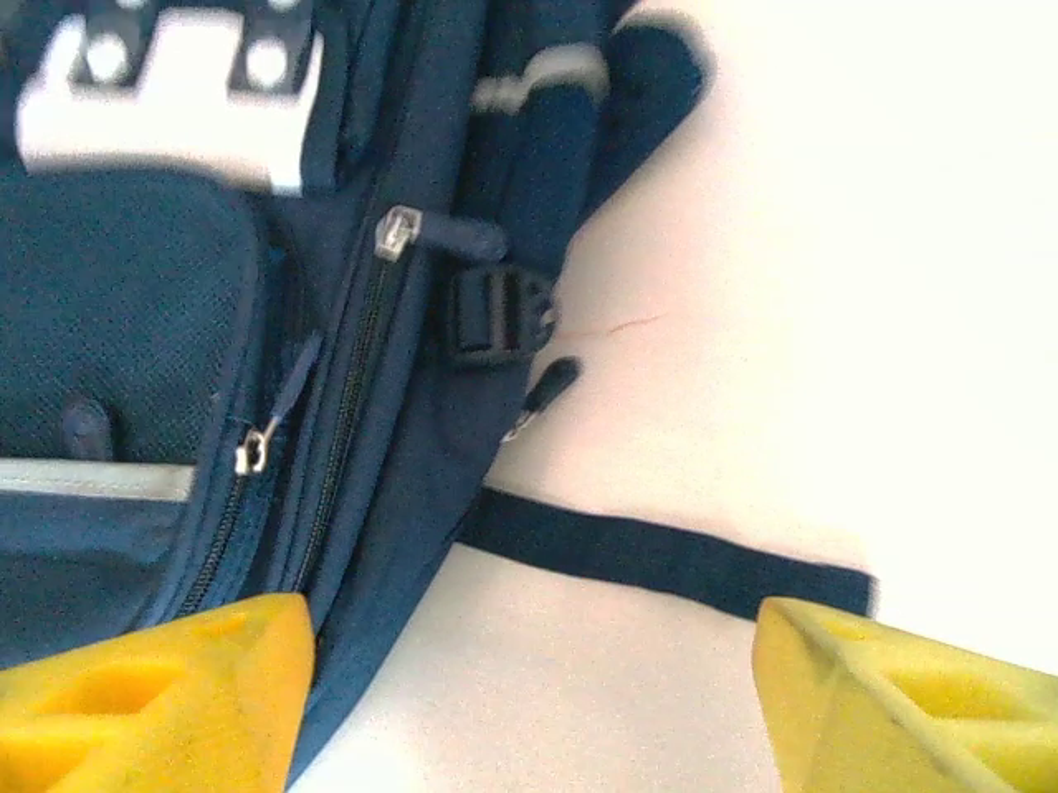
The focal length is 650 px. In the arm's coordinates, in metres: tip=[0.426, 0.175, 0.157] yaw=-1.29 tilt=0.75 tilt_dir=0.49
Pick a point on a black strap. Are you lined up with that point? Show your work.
Black strap: at (662, 562)
Where the gripper would land if lowered vertically: (611, 595)
Error right in the image ≈ 0.018 m
Error up in the image ≈ 0.011 m
Image right, in the arm's axes = (cos(yaw), sin(yaw)) = (cos(-1.29), sin(-1.29)) = (0.277, -0.961)
Image up, in the arm's axes = (-sin(yaw), cos(yaw)) = (0.961, 0.277)
Move = error right × image right + error up × image up = 0.018 × (0.277, -0.961) + 0.011 × (0.961, 0.277) = (0.016, -0.014) m
Goal = tip + move = (0.426, 0.175) + (0.016, -0.014) = (0.442, 0.161) m
Distance to move = √(0.016² + (-0.014)²) = 0.021 m
Lined up (within 0.02 m)? 0.021 ≥ 0.02, so no
